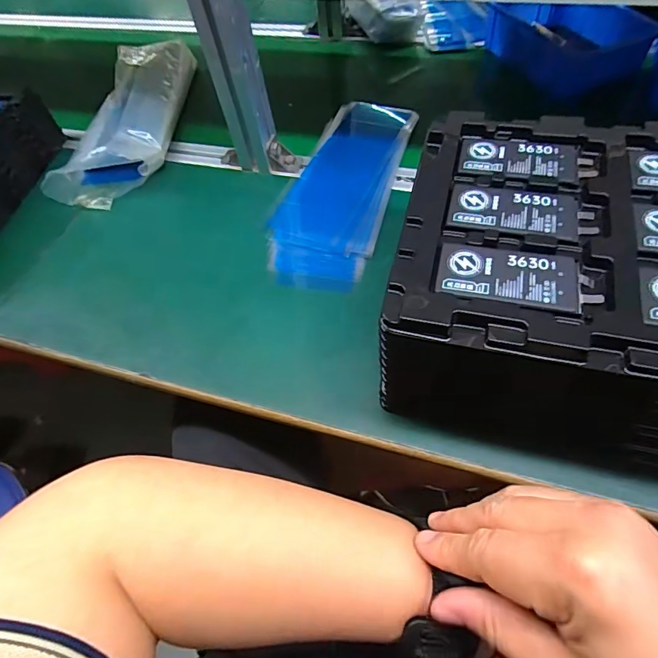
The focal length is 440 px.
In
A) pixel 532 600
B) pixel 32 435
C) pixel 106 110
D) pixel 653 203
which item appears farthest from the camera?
pixel 32 435

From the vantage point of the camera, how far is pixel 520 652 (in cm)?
17.1

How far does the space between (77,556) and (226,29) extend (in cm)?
45.3

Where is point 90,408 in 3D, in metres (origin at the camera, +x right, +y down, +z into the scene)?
(-0.671, 0.225, 1.249)

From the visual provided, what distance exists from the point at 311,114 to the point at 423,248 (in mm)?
617

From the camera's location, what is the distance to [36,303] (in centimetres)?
47.3

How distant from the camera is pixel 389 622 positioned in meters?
0.199

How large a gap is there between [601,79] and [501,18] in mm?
159

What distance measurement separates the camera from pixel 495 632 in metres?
0.178

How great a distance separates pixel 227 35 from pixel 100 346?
32.5 centimetres

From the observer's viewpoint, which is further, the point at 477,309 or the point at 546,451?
the point at 546,451

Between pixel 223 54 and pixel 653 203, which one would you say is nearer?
pixel 653 203

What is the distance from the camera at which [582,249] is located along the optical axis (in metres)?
0.290

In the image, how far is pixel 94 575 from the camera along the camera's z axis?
0.162 meters

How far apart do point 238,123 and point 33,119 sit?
0.956 feet

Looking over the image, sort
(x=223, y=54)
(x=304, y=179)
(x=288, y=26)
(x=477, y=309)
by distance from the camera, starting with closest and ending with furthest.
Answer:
(x=477, y=309), (x=223, y=54), (x=304, y=179), (x=288, y=26)

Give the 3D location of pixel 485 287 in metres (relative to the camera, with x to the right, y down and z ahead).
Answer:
(0.097, -0.026, 0.277)

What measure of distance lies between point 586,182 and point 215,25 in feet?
1.179

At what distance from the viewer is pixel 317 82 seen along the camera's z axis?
767 mm

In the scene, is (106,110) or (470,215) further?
(106,110)

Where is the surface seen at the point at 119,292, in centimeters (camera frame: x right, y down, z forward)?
(-22.1, -3.9, 46.9)

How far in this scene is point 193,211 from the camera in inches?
21.43

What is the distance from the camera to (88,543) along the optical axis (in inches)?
6.59
